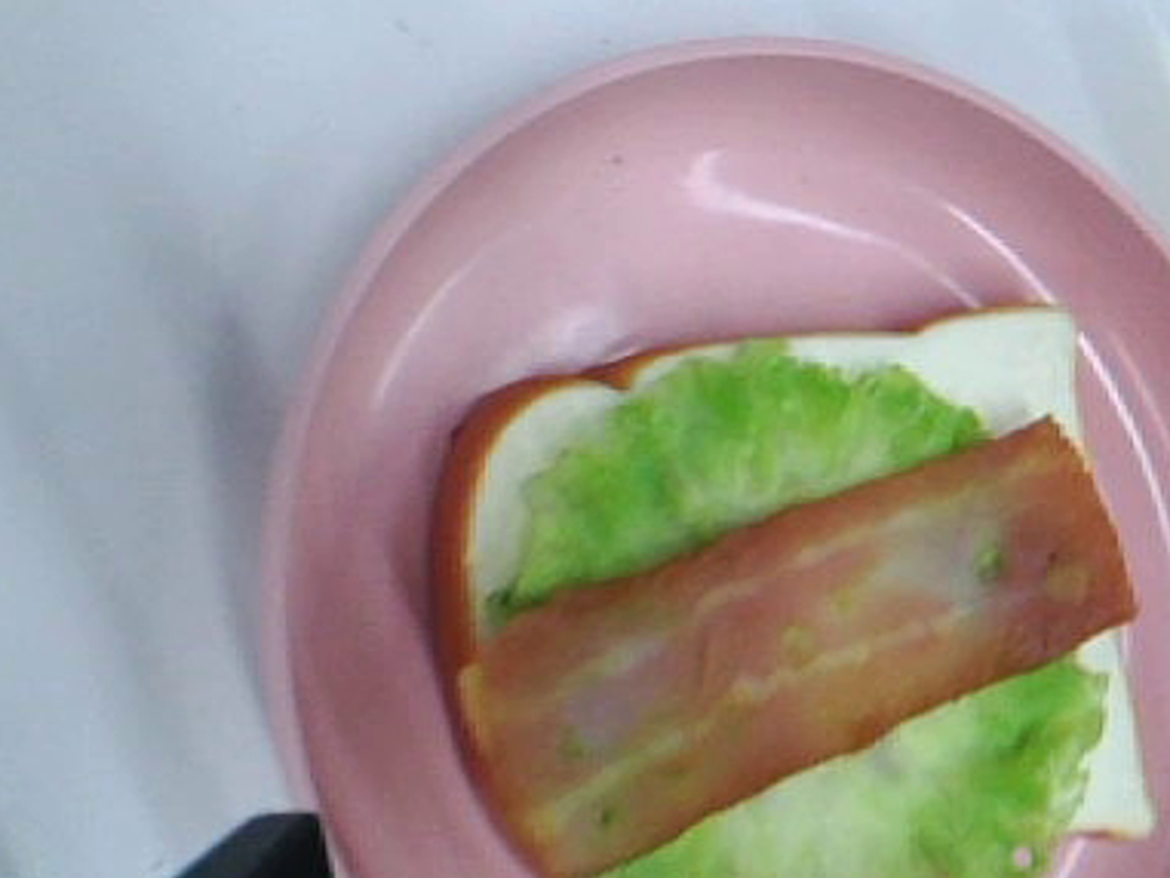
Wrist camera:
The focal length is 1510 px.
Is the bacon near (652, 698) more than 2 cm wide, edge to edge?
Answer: yes
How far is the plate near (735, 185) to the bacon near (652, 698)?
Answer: 10.3 cm
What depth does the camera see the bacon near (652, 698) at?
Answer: 24.6 cm
